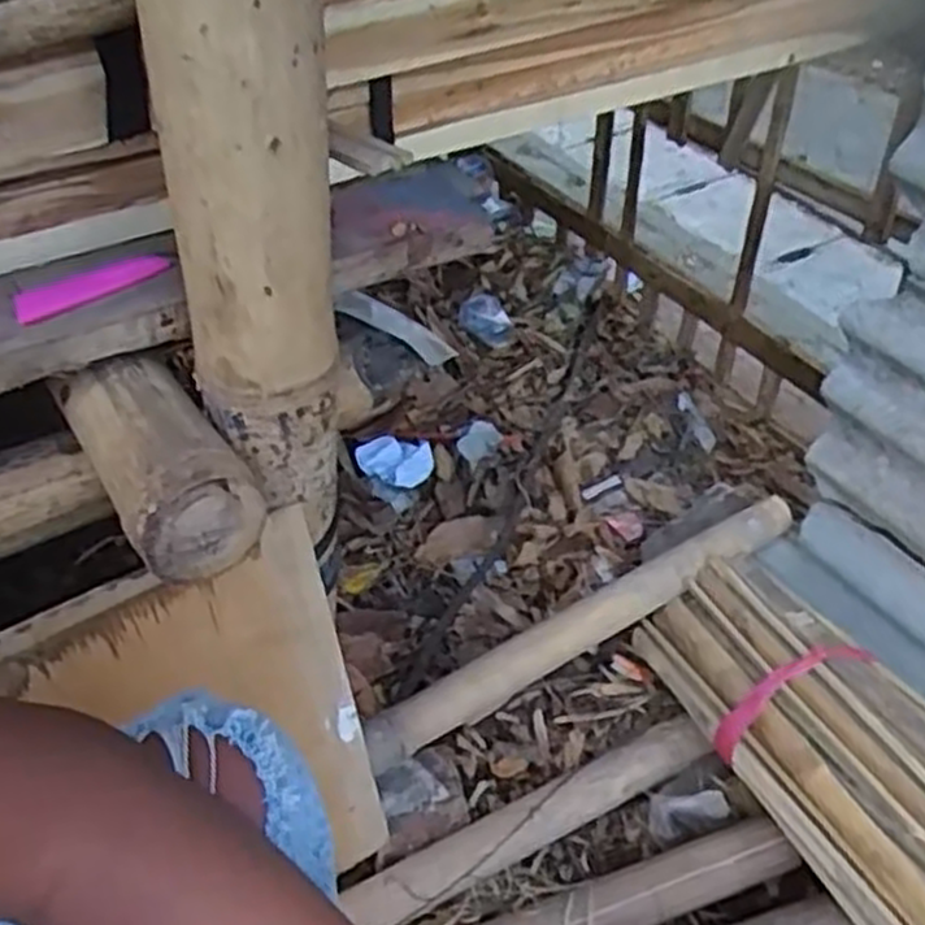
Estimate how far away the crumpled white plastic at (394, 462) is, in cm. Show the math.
Edge pixels: (354, 457), (434, 467)
Real span ≈ 11.1 cm
Span in the image = sqrt((434 - 354)^2 + (467 - 457)^2) = 81 px
Focal length ≈ 970 px
Depth = focal length * real span / span in the image = 970 * 11.1 / 81 = 132.9 cm
